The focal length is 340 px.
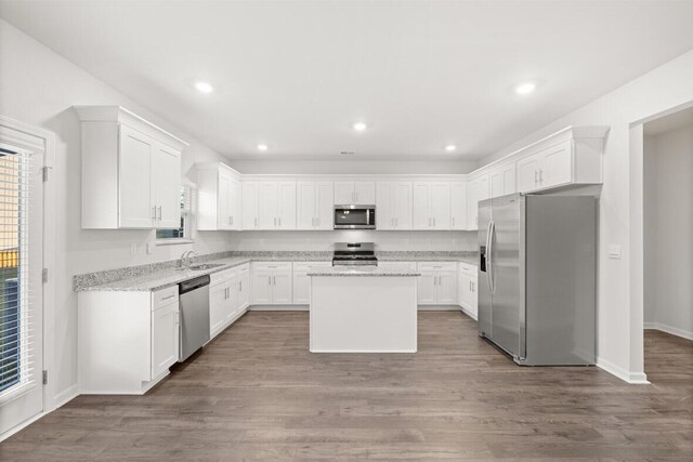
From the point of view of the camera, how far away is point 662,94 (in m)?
2.95

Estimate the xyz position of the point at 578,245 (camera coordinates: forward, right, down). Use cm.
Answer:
(366, 251, 15)

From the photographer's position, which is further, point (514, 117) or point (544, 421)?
point (514, 117)

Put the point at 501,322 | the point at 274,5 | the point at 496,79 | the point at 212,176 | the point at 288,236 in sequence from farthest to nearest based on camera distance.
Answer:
the point at 288,236 > the point at 212,176 > the point at 501,322 > the point at 496,79 > the point at 274,5

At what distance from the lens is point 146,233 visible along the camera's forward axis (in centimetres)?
393

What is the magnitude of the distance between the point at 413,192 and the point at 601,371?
3993 mm

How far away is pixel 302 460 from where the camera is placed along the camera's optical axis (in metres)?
2.13

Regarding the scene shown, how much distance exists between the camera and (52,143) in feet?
8.87

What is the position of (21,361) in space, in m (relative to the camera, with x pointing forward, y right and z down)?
(2.47, -2.37, 0.95)

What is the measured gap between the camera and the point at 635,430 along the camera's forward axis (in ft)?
8.12

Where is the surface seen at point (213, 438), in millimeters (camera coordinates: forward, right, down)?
(2363, -924, 1448)

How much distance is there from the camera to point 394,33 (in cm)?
245

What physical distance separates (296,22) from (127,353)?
120 inches

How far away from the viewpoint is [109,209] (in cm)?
300

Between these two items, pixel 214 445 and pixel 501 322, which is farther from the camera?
pixel 501 322

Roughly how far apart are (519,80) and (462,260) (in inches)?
139

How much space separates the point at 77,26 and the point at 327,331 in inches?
141

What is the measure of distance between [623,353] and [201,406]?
396 centimetres

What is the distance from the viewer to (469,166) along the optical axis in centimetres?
688

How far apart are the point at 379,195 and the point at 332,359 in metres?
3.54

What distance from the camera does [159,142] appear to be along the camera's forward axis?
3.56m

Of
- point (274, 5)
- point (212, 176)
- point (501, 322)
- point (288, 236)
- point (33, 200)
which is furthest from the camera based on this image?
point (288, 236)

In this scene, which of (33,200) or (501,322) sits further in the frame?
(501,322)
